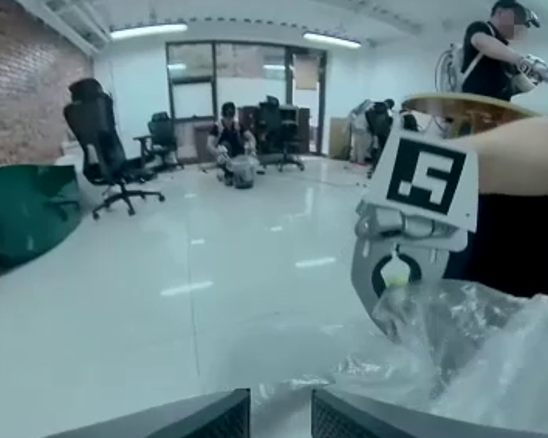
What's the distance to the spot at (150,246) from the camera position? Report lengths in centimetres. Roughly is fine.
approximately 124 centimetres

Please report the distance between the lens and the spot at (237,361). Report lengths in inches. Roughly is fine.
approximately 22 inches

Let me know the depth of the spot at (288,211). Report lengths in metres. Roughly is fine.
approximately 1.79 metres

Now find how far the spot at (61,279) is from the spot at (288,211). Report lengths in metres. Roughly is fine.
approximately 1.51 metres

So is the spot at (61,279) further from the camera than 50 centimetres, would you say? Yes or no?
yes

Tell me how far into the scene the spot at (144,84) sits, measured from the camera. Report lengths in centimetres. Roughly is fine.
approximately 392 centimetres

